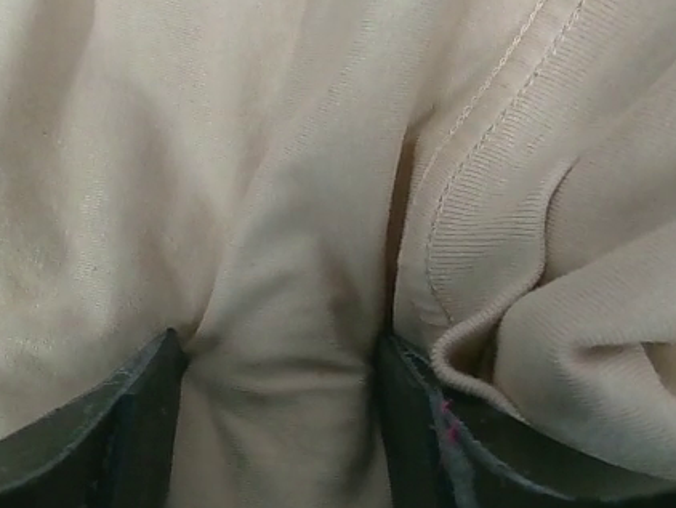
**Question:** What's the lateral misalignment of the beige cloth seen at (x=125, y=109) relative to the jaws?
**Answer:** Probably 33 mm left.

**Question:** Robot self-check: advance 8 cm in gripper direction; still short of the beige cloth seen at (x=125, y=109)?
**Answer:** no

